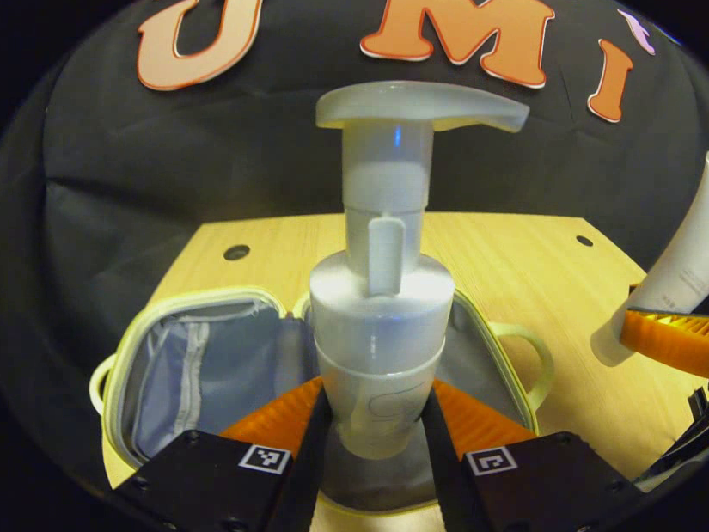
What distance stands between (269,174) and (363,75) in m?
0.278

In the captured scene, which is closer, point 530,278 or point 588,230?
point 530,278

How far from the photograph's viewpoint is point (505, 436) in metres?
0.073

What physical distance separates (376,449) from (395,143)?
0.158 metres

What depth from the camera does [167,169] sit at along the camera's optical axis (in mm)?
451

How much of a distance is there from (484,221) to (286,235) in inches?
18.53

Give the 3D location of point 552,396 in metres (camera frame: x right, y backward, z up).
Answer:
(0.258, -0.255, -0.198)

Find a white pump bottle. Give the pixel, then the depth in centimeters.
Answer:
[381,298], 7.9 centimeters

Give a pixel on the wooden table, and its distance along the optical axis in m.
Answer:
(516,272), 0.468 m

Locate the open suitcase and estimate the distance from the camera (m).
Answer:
[207,367], 0.275 m

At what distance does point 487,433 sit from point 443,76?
0.555m

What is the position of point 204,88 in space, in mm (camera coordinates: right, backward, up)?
(-279, -341, 359)

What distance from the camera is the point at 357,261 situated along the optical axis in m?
0.083

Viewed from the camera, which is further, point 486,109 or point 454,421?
point 454,421

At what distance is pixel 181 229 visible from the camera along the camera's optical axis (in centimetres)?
57.6

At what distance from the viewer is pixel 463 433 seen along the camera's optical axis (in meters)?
0.081

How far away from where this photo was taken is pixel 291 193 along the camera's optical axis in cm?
54.8

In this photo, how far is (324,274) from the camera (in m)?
0.090

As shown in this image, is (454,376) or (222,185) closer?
(454,376)

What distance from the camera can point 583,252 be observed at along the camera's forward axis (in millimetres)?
515
